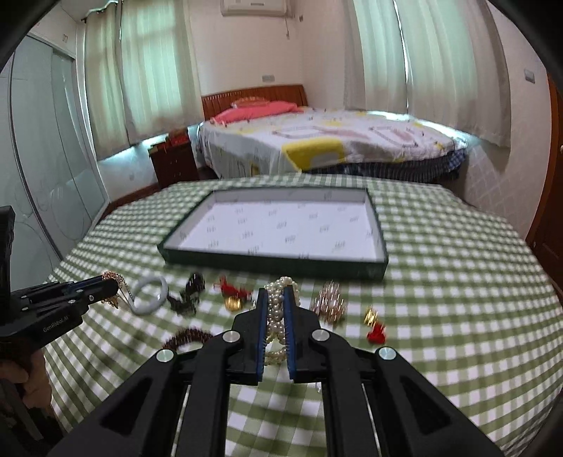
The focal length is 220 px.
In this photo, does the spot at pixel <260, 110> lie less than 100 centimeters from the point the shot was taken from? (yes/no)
No.
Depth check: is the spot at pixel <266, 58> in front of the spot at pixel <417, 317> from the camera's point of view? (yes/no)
No.
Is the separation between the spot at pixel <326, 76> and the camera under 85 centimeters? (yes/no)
No.
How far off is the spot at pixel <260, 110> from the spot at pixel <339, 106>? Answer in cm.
About 92 centimeters.
